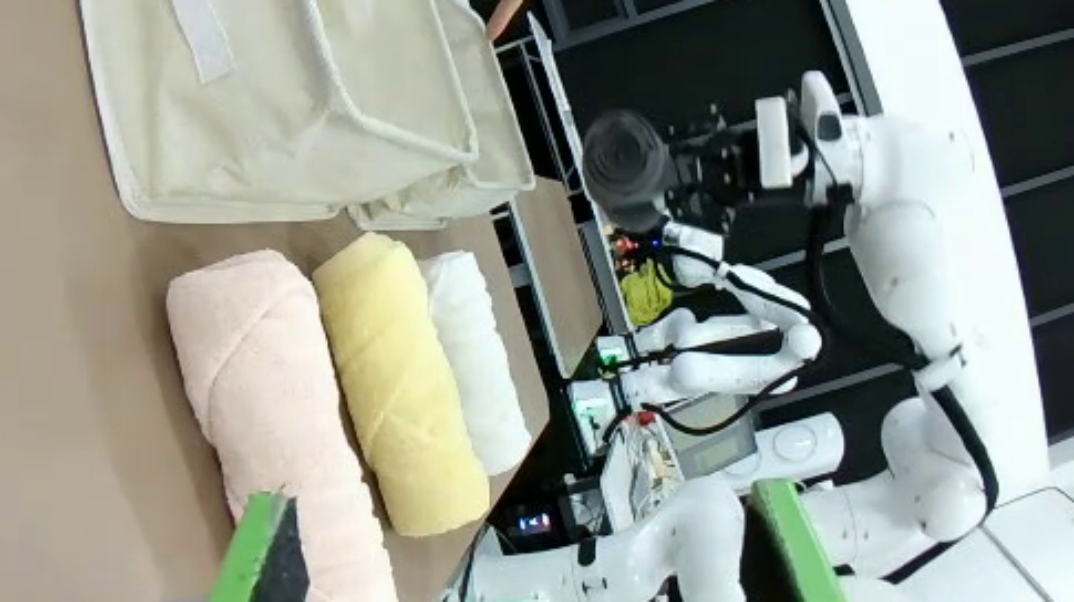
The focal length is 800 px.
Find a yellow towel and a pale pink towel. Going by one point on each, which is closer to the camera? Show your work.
Yellow towel: at (393, 368), depth ≈ 56.1 cm
Pale pink towel: at (244, 324), depth ≈ 37.4 cm
Depths: 37.4 < 56.1
Answer: pale pink towel
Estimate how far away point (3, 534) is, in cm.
25.3
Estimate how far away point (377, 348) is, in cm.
55.9
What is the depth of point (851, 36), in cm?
374.9
